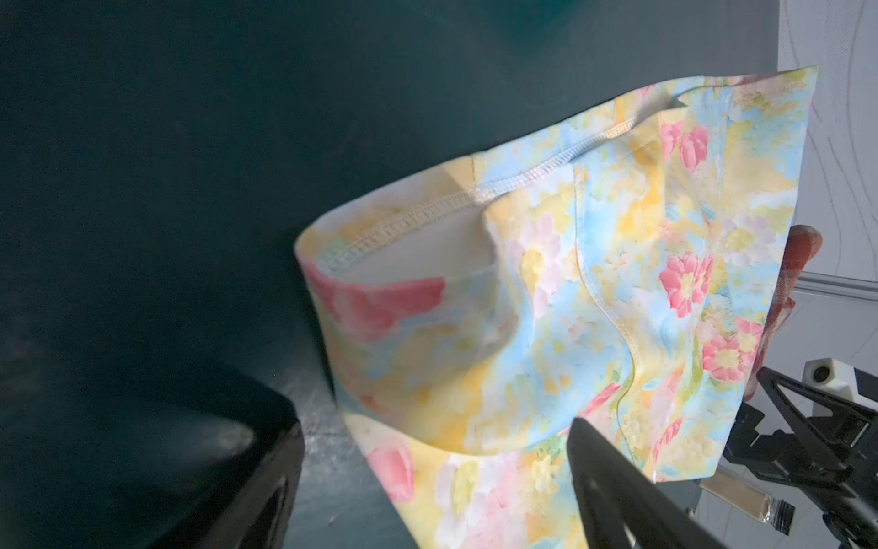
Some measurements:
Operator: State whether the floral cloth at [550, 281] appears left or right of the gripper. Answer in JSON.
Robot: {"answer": "right"}
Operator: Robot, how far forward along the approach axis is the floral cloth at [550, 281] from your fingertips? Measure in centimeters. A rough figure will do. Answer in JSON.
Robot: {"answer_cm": 7}
